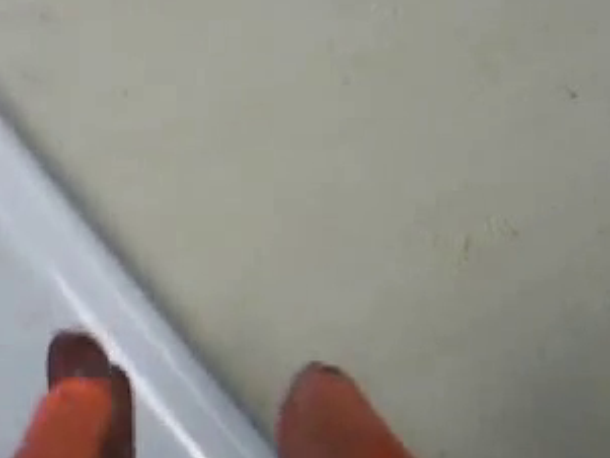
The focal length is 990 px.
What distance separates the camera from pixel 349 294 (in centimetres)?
31.4

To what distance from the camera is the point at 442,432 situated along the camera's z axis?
29.9 centimetres

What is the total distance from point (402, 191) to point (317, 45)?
67 mm

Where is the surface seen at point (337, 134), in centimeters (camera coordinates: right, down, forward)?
(1.1, -3.3, 34.8)

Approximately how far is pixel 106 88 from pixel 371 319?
11.5 cm

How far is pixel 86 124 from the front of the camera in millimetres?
317

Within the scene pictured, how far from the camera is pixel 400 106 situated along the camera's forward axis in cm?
36.4

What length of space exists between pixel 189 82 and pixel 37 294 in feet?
0.325

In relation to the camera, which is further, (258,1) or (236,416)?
(258,1)

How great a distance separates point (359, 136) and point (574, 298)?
0.290 ft

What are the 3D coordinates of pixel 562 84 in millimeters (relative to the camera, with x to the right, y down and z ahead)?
(99, -57, 398)

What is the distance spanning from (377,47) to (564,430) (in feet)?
0.498

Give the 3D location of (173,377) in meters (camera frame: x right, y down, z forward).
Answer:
(-0.036, 0.041, 0.273)

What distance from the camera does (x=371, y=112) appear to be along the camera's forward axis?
1.176 feet

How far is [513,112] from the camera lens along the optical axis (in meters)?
0.380

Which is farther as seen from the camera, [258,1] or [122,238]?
[258,1]

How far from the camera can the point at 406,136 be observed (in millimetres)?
358

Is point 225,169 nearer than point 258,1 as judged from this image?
Yes

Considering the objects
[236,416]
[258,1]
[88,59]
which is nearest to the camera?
[236,416]

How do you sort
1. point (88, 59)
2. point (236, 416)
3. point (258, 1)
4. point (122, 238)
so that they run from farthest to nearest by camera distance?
point (258, 1), point (88, 59), point (122, 238), point (236, 416)

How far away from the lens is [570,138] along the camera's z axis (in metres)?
0.382

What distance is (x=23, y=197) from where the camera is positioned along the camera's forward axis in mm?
287
